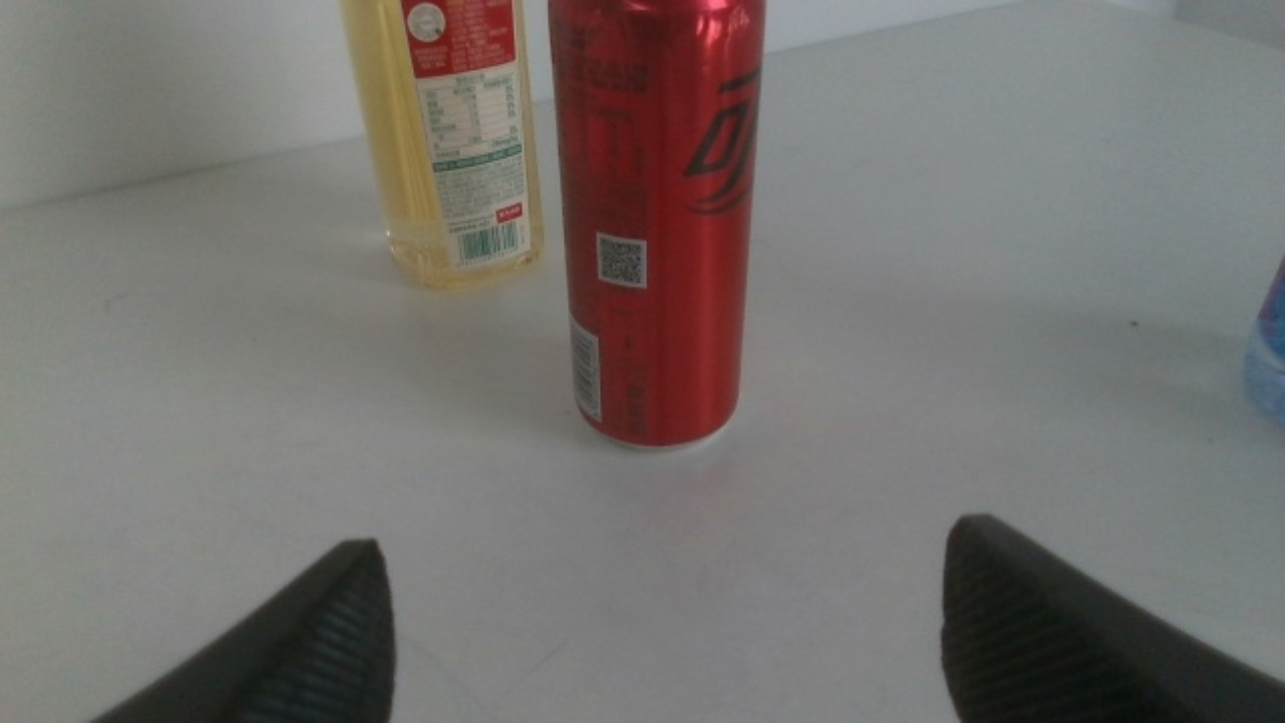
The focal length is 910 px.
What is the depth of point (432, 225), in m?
0.358
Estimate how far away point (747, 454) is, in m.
0.298
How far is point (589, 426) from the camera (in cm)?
31.0
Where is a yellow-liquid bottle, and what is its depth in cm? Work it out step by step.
Pixel: (438, 51)
Edges: (370, 146), (532, 130)
Apparent size = sqrt((532 - 370)^2 + (146 - 130)^2) = 163 px
True size ≈ 6.2 cm
Distance = focal length * true size / apparent size = 910 * 6.2 / 163 = 34.6 cm
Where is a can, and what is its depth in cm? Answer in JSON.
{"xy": [657, 59], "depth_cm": 21.5}
